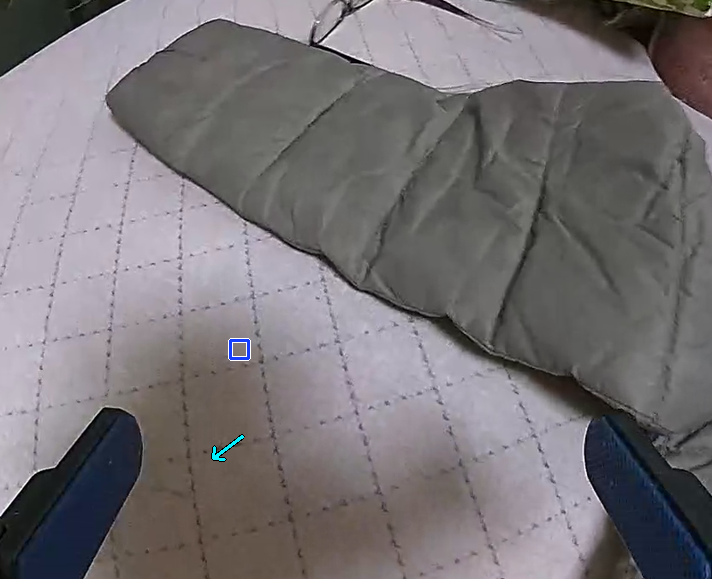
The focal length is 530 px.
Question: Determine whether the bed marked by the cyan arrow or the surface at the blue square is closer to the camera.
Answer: The bed marked by the cyan arrow

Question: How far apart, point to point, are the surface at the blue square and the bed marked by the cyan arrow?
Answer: 2.0in

